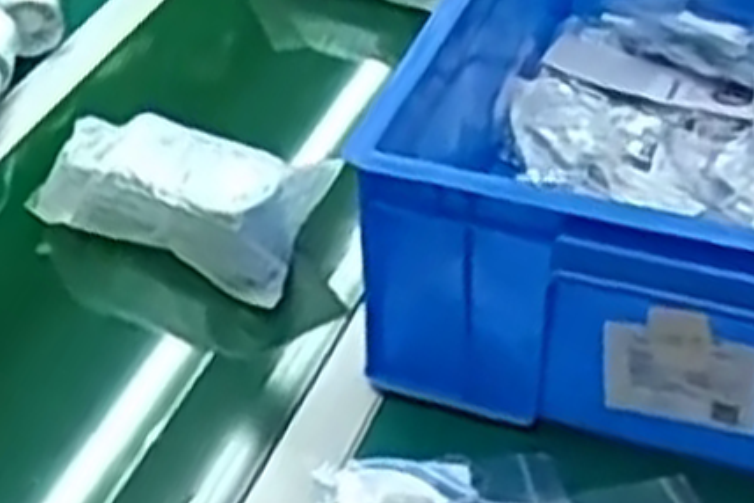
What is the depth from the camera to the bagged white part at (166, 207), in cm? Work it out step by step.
Opposite edges: (65, 142), (298, 236)
Actual span parallel to the image plane ≈ 16.4 cm
Apparent span = √((298 - 65)² + (236 - 142)²) = 251 px
Focal length ≈ 1410 px
Distance from the camera = focal length × actual span / apparent span = 1410 × 16.4 / 251 = 92.1 cm
